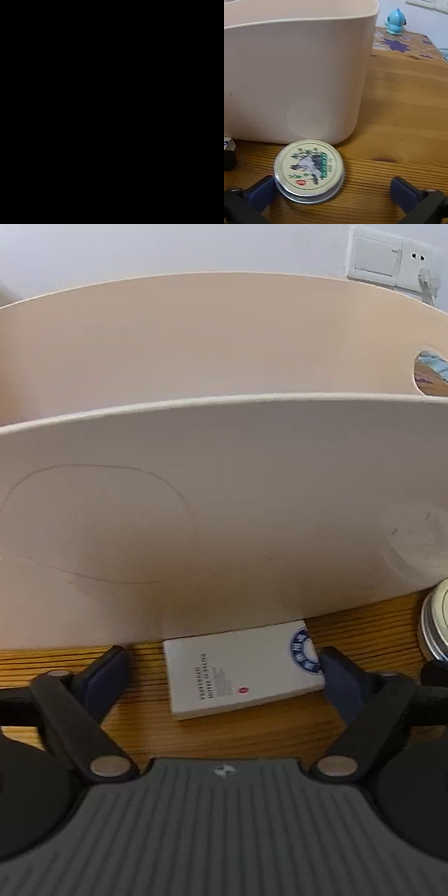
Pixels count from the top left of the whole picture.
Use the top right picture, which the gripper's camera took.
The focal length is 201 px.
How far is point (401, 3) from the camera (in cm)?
45.1
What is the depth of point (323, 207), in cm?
14.7
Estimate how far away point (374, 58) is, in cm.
33.8
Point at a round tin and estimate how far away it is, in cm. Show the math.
Position in the image: (308, 171)
Opposite edges: (274, 174), (344, 169)
Size in pixels = √((344 - 274)² + (174 - 169)²) = 70 px
Real size ≈ 4.9 cm
Distance = focal length × real size / size in pixels = 201 × 4.9 / 70 = 14.1 cm
